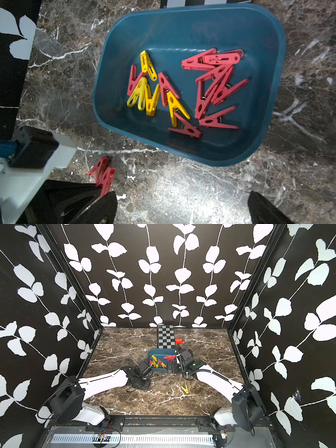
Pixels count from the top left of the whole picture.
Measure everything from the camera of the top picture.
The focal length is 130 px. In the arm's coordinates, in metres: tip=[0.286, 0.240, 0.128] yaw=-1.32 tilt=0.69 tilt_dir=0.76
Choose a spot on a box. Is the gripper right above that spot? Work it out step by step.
Box: pixel (276, 61)
Going straight down, the gripper lands at: (210, 166)
Error right in the picture ~ 0.075 m
Error up in the picture ~ 0.108 m
Picture right, in the arm's axes = (cos(yaw), sin(yaw)) = (cos(-1.32), sin(-1.32)) = (0.248, -0.969)
Picture up, in the arm's axes = (-sin(yaw), cos(yaw)) = (0.969, 0.248)
Move = error right * picture right + error up * picture up = 0.075 * (0.248, -0.969) + 0.108 * (0.969, 0.248) = (0.123, -0.046) m
New position = tip + move = (0.286, 0.240) + (0.123, -0.046) = (0.409, 0.194) m
Length of the move = sqrt(0.123**2 + (-0.046)**2) = 0.131 m
Lined up (within 0.02 m)? 0.131 >= 0.02, so no
